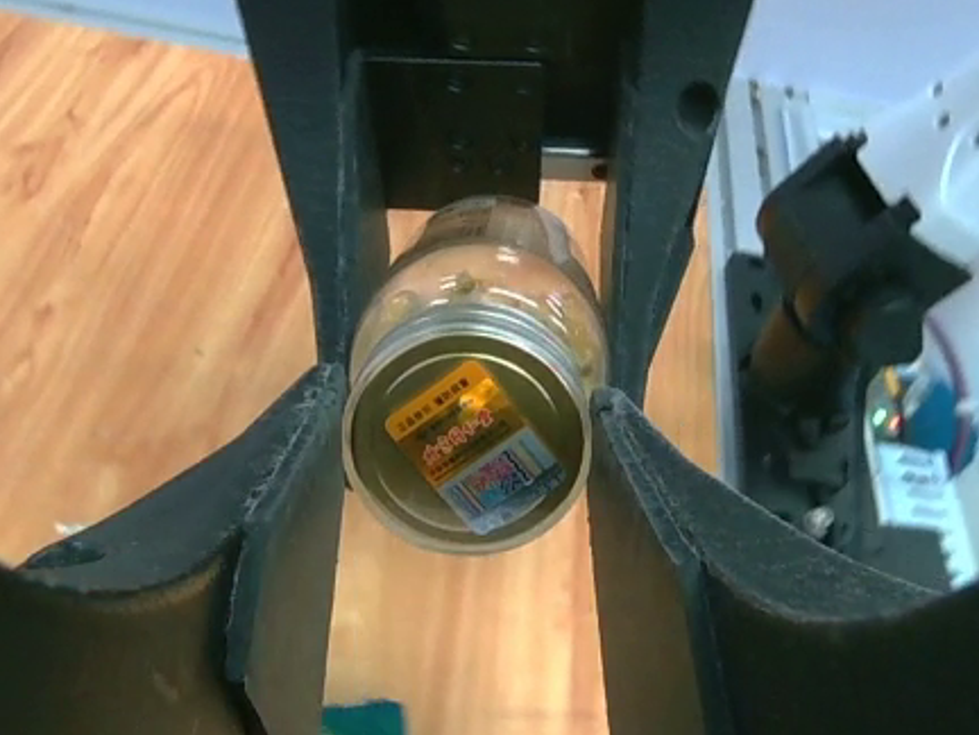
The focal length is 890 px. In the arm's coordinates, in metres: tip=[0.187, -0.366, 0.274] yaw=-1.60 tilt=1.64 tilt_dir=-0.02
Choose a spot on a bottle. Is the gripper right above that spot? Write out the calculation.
Bottle: at (479, 359)
Where the gripper would land: (471, 399)
Error right in the picture ≈ 0.000 m
Error up in the picture ≈ -0.005 m (measured parallel to the ground, though from here the point appears above the landing spot)
Picture right, in the arm's axes = (cos(yaw), sin(yaw)) = (cos(-1.60), sin(-1.60)) = (-0.029, -1.000)
Picture up, in the arm's axes = (-sin(yaw), cos(yaw)) = (1.000, -0.029)
Move = error right * picture right + error up * picture up = 0.000 * (-0.029, -1.000) + (-0.005) * (1.000, -0.029) = (-0.005, 0.000) m
Goal = tip + move = (0.187, -0.366) + (-0.005, 0.000) = (0.182, -0.366) m
Distance to move = sqrt((-0.005)^2 + 0.000^2) = 0.005 m
Lined up (within 0.02 m)? 0.005 < 0.02, so yes
